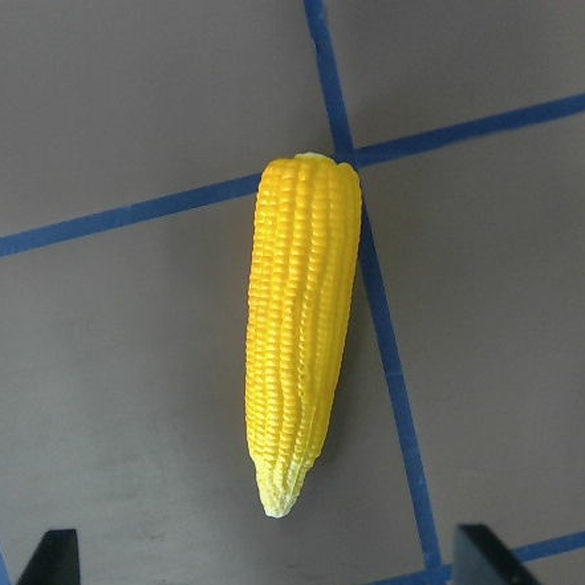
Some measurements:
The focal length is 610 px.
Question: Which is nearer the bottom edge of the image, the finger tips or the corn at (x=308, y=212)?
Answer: The finger tips are nearer the bottom of the image than the corn at (x=308, y=212).

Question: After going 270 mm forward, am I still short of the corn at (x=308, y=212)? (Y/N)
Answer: N

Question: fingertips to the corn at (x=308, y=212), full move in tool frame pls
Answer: You'd move 3.1 cm to the right, 9.3 cm up and 12.8 cm forward.

